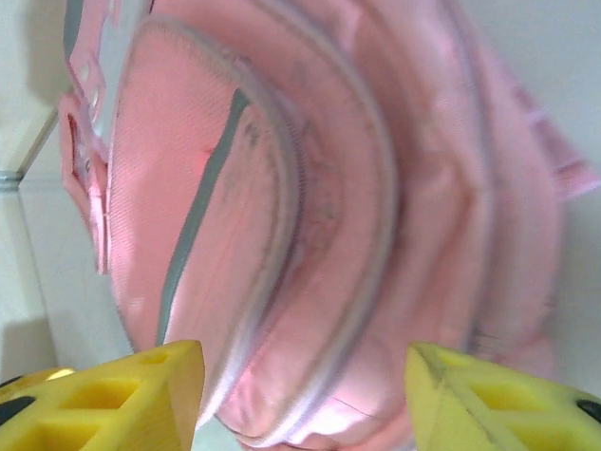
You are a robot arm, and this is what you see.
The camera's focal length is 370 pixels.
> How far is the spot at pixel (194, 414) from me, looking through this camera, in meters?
0.089 meters or so.
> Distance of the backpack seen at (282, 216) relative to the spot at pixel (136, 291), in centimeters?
They're about 15.6 centimeters apart.
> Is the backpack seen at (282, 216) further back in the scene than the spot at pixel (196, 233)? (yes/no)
No.
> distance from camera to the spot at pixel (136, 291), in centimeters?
I'd estimate 24.5 centimeters.
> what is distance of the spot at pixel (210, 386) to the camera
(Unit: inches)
Approximately 6.9 inches.
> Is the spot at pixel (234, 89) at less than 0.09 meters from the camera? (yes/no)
No.
